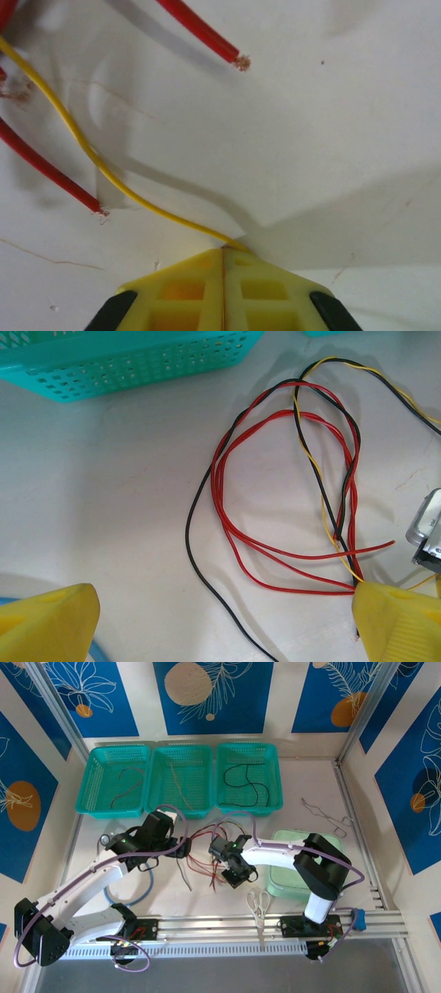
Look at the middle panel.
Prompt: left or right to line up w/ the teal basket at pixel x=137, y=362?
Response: Left, I think.

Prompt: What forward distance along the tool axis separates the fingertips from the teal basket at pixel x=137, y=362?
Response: 16.2 cm in the pointing direction.

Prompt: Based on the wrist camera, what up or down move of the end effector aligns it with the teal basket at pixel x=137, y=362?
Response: Just 7.5 cm up.

